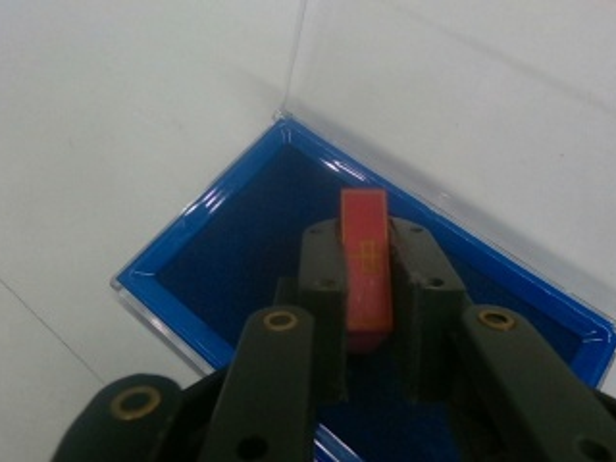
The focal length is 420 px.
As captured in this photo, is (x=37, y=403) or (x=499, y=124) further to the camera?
(x=499, y=124)

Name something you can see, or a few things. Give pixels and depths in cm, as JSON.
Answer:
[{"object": "blue-lined box", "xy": [205, 222], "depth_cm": 14.2}, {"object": "small red block", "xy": [366, 260], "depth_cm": 9.3}]

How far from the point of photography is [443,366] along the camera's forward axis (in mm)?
75

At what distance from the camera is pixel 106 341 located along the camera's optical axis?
142mm

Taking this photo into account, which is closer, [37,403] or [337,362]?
[337,362]

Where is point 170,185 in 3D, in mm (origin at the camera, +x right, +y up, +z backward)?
(-54, 18, -167)

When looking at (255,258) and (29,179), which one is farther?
(29,179)

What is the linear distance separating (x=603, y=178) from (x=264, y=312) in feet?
0.51

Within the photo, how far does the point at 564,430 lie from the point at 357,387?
7.6 centimetres

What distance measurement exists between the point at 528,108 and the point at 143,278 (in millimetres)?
167

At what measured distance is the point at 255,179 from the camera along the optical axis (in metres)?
0.15

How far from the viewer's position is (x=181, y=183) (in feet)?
0.55

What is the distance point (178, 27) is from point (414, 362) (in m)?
0.20

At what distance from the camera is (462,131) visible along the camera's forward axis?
0.563ft

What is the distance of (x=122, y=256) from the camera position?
154 millimetres

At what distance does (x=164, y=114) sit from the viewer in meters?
0.18

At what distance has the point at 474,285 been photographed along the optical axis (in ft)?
0.43

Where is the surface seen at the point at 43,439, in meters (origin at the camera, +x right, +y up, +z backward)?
(-0.081, -0.064, -0.130)
